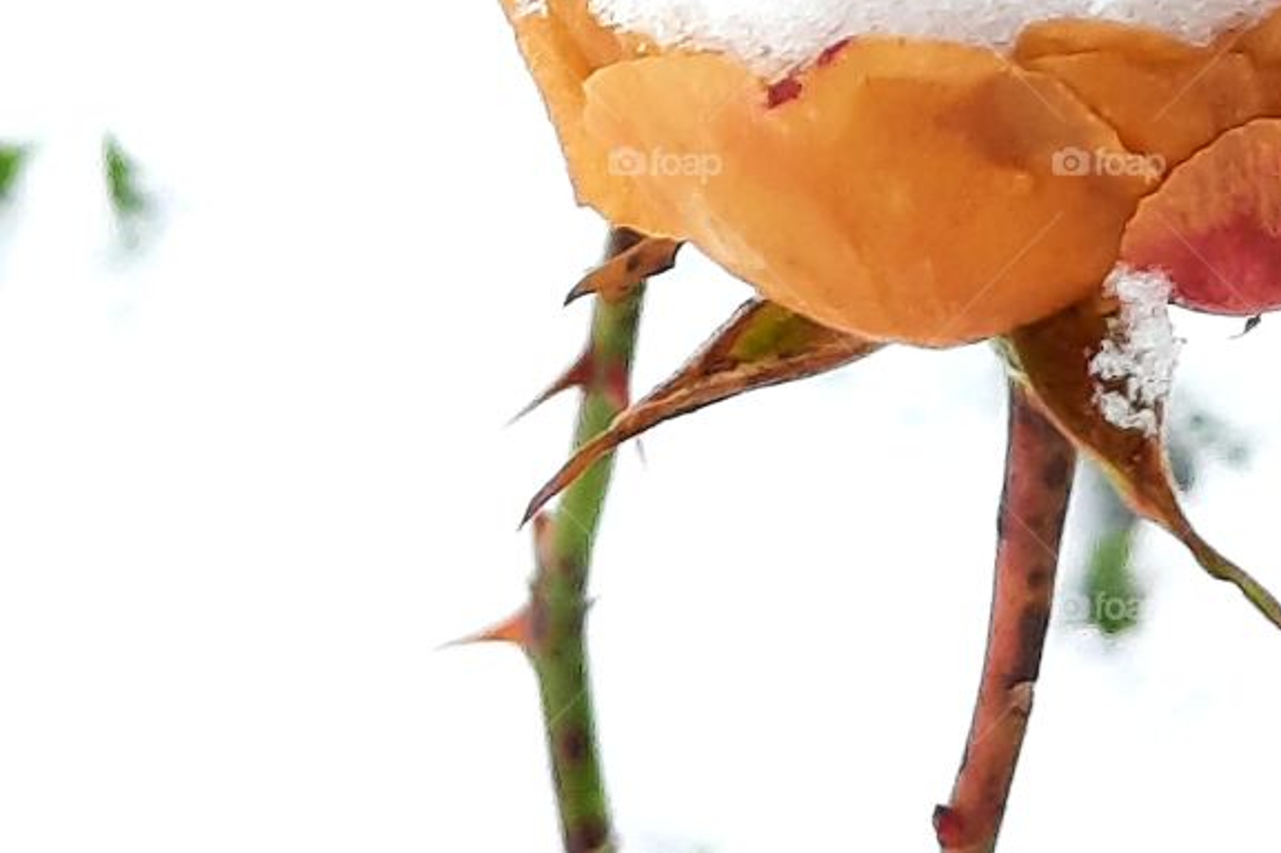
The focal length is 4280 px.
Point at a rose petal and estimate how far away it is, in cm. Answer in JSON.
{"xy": [869, 183], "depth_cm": 22.6}
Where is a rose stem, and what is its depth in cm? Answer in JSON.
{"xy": [591, 847], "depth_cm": 29.4}
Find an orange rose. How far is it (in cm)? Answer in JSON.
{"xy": [1055, 156], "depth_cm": 22.7}
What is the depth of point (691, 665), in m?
0.393
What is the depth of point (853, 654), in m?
0.390
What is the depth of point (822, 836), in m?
0.377
